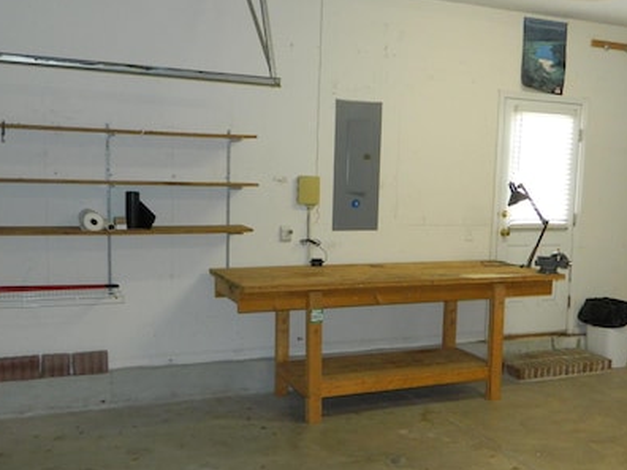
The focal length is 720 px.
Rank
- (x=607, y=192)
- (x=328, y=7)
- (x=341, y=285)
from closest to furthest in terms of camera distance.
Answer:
(x=341, y=285), (x=328, y=7), (x=607, y=192)

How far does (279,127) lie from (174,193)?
0.83 m

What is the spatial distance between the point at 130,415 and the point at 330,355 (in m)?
1.45

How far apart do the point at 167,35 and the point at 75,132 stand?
0.83m

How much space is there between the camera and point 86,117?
14.6ft

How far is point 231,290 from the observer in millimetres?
4245

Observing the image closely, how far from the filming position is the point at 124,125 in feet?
14.9

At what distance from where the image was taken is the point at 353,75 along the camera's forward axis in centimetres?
507

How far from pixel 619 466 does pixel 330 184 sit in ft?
8.46

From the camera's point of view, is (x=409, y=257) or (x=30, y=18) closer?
(x=30, y=18)

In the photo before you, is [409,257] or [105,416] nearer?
[105,416]

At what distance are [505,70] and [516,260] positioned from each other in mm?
1492

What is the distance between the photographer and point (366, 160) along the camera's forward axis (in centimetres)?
514

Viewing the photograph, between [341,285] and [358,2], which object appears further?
[358,2]

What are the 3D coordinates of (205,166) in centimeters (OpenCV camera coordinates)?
(-69, -43, 471)

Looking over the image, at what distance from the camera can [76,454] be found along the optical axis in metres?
3.76

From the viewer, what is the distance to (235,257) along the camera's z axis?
483cm

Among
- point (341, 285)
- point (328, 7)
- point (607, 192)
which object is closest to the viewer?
point (341, 285)

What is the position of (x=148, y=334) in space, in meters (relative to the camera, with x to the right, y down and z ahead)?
(-1.06, 0.65, 4.68)

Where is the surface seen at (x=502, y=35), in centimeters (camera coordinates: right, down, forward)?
(144, -152, 548)

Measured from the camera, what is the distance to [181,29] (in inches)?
183

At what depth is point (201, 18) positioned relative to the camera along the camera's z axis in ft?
15.4

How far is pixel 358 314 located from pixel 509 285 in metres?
1.10
